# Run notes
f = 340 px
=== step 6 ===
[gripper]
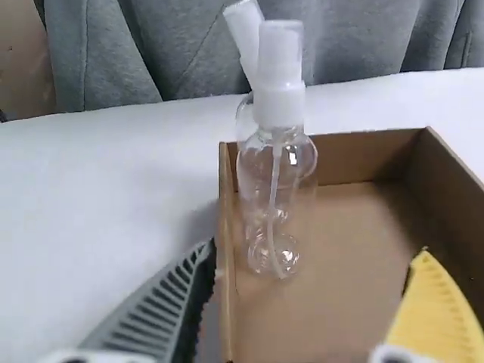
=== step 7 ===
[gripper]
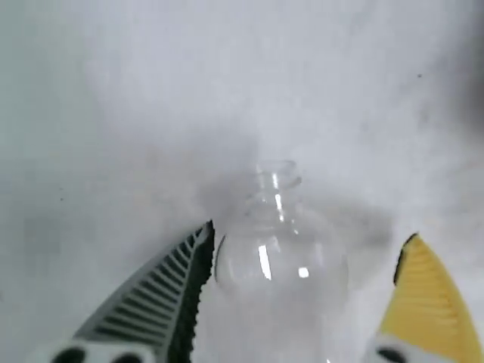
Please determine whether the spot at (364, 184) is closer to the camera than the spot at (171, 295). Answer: no
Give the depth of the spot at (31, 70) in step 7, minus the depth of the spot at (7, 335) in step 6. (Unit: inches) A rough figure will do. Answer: -4
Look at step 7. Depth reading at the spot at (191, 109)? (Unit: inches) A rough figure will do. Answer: 5
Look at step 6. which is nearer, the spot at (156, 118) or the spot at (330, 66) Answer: spot at (156, 118)
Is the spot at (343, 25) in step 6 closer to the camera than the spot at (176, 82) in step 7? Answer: no
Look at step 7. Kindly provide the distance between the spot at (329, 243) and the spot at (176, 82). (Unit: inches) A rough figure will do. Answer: 3
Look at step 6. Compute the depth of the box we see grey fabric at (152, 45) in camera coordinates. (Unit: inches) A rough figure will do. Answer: 17
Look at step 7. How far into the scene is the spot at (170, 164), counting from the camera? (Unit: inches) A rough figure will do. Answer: 5
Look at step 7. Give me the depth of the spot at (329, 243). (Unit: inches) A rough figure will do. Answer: 5
